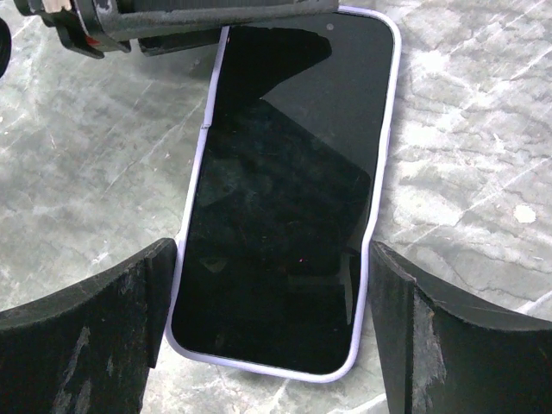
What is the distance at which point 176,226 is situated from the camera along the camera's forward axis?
0.184 metres

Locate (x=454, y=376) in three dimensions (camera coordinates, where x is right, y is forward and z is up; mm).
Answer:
(34, 69, -32)

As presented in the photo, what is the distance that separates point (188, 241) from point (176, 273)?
14 mm

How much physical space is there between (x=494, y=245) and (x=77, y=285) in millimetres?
141

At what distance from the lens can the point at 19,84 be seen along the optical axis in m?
0.234

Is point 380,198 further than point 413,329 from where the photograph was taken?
Yes

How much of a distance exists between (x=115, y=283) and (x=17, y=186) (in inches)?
6.58

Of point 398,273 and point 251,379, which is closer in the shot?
point 398,273

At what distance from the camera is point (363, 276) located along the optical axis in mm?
147

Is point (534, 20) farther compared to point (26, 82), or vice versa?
point (26, 82)

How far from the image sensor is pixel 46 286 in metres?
0.203

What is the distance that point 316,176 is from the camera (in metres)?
0.155

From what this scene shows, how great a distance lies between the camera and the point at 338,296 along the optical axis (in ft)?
0.480

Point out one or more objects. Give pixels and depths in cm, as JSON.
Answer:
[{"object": "lilac case", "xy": [286, 191], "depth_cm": 15.6}]

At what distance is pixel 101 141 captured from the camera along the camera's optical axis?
0.677 feet

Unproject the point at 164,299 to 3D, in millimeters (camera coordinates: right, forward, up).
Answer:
(-38, 130, -32)

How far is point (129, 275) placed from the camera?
0.343ft

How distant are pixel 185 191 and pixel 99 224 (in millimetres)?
53
